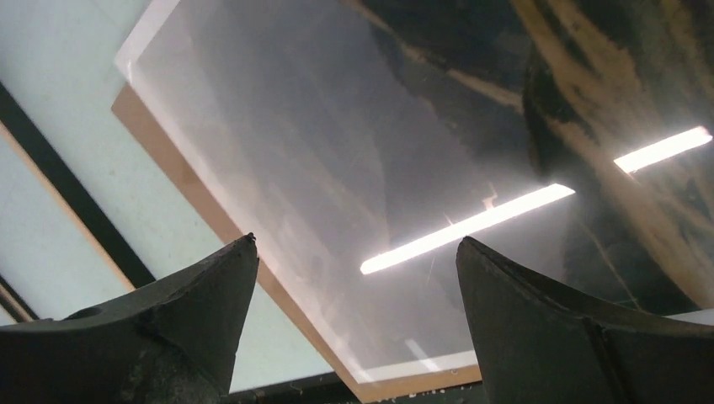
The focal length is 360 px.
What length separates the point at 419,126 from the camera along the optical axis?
18.8cm

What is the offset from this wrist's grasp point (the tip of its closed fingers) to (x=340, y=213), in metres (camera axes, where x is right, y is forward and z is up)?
(-0.011, 0.080, 0.010)

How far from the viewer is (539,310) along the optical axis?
82mm

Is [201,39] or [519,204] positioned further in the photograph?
[201,39]

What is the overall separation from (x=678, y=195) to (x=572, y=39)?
3.27 inches

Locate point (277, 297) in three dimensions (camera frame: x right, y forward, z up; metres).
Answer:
(-0.066, 0.289, -0.076)

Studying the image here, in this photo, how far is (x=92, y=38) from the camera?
0.248 metres

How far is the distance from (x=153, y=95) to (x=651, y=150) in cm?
28.3

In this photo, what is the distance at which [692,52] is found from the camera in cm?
13.6

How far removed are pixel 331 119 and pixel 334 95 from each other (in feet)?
0.044

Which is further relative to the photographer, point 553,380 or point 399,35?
point 399,35

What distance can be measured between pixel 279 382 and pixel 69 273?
0.924 feet

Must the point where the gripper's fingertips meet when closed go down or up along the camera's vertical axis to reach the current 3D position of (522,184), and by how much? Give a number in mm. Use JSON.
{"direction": "up", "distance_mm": 26}

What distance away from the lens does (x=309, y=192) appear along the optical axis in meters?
0.232

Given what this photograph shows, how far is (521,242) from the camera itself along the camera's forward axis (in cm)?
19.4

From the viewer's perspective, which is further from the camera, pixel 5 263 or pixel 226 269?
pixel 5 263

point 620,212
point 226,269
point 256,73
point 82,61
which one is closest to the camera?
point 226,269

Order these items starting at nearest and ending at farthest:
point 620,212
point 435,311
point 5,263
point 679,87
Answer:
point 679,87
point 620,212
point 435,311
point 5,263

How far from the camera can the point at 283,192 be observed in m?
0.240

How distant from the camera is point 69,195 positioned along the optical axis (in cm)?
32.2

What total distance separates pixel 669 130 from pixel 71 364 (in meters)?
0.203

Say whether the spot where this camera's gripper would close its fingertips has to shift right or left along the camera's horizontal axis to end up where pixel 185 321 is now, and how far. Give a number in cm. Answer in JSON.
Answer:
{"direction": "left", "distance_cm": 4.0}

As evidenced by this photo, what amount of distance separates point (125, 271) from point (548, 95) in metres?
0.366

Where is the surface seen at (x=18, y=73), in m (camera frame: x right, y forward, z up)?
(-0.278, 0.293, 0.105)

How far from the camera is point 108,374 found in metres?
0.061

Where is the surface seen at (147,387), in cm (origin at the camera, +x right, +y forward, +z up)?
(-4.2, 7.2, -3.7)

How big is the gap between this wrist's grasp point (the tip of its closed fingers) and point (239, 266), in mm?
47
